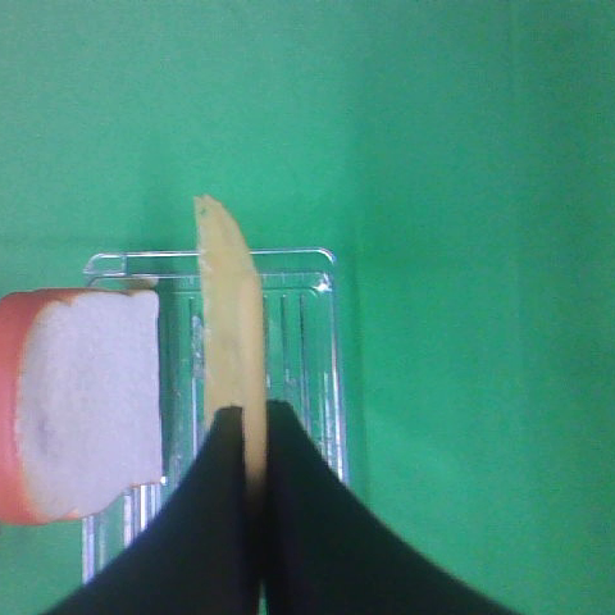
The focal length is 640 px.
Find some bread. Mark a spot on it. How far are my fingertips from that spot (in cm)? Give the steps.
Where the fingertips would meet: pixel (243, 450), depth ~ 12.0 cm
Bread: pixel (67, 365), depth ~ 27.0 cm
Ahead = object depth - fingertip depth = 27.0 - 12.0 = 15.0 cm
Right of the fingertips ~ -7.4 cm
Down from the fingertips ~ 0.3 cm
Total distance = sqrt(ahead**2 + right**2 + down**2) = sqrt(15.0**2 + (-7.4)**2 + 0.3**2) = 16.7 cm
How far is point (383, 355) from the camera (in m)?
0.370
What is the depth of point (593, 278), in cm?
36.5
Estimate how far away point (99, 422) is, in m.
0.293
